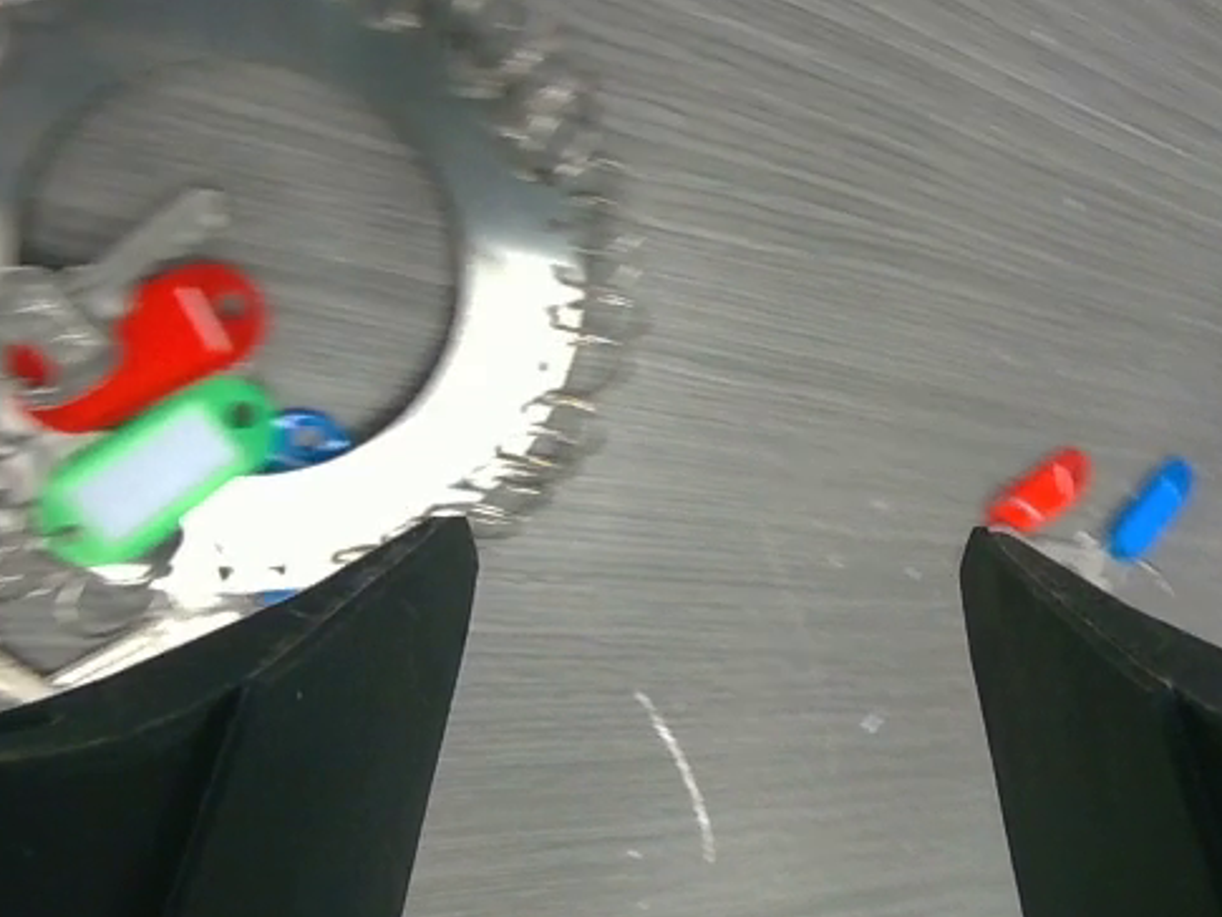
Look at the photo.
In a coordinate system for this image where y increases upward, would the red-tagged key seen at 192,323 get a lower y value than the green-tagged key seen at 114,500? no
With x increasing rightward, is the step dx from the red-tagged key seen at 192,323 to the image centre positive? yes
